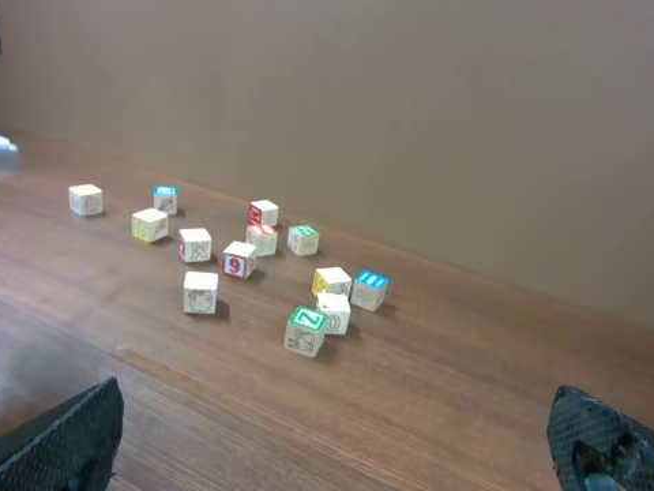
Prompt: I need to know: is the spot at x=71, y=465 over 5 inches from the camera? Write 1 for yes and 0 for no.
Response: 0

Prompt: At what distance from the camera does the spot at x=586, y=137 appear?
Response: Around 20.0 inches.

Prompt: please estimate depth for the spot at x=568, y=231
Response: Around 21.7 inches.

Prompt: Which is nearest the camera out of the spot at x=481, y=340 and the spot at x=515, y=187?
Response: The spot at x=481, y=340.

Prompt: Tell me the distance between the camera and the spot at x=552, y=349.
Response: Around 18.5 inches.

Prompt: What's the camera's distance to the spot at x=243, y=322?
Response: Around 16.7 inches.

